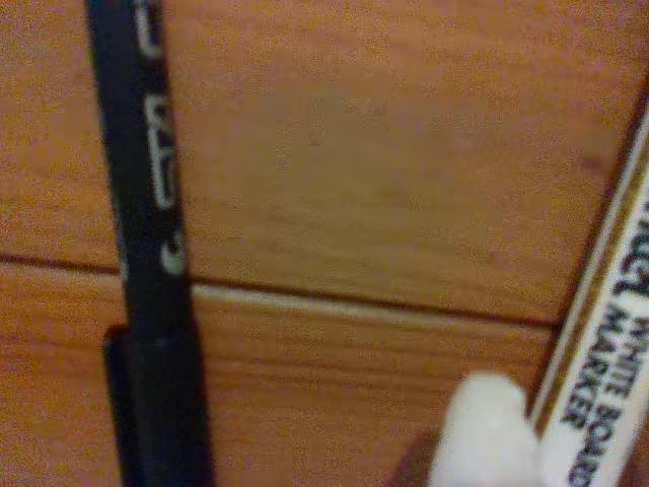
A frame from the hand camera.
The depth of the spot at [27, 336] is 7.5 centimeters.
